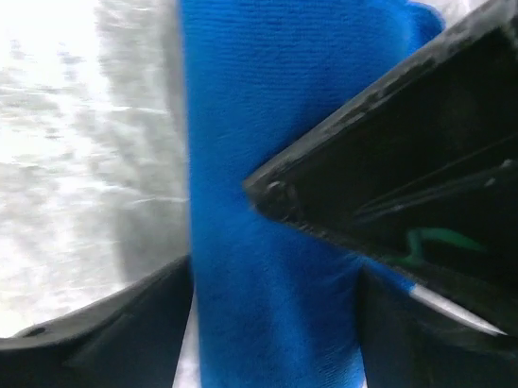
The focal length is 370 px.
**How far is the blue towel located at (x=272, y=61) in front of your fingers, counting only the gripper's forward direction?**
Approximately 0.7 inches.

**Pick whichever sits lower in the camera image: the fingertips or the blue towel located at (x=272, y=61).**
The fingertips.

